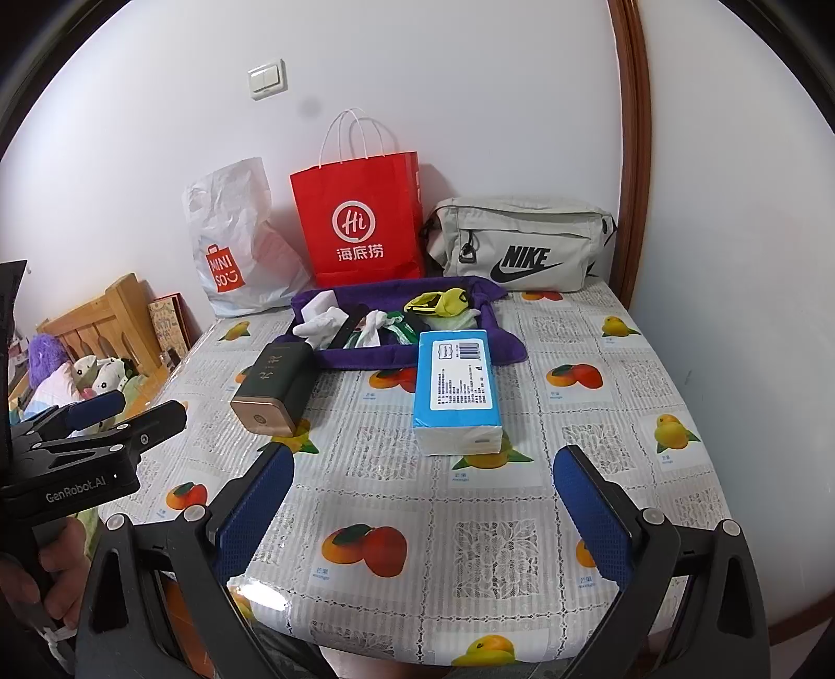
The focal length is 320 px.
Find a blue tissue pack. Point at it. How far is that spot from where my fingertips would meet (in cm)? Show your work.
Where the fingertips would meet: at (427, 444), depth: about 12.9 cm
Blue tissue pack: at (457, 387), depth: about 34.5 cm
Ahead = object depth - fingertip depth = 34.5 - 12.9 = 21.6 cm
Right of the fingertips: about 3.4 cm
Down from the fingertips: about -0.2 cm
Straight-line distance = sqrt(ahead^2 + right^2 + down^2) = sqrt(21.6^2 + 3.4^2 + (-0.2)^2) = 21.9 cm
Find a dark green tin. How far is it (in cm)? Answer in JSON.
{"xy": [274, 384], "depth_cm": 36.7}
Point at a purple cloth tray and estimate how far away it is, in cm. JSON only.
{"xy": [366, 358], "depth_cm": 45.1}
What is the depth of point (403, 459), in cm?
34.7
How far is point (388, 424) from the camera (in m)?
0.390
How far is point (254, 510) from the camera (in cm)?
7.9
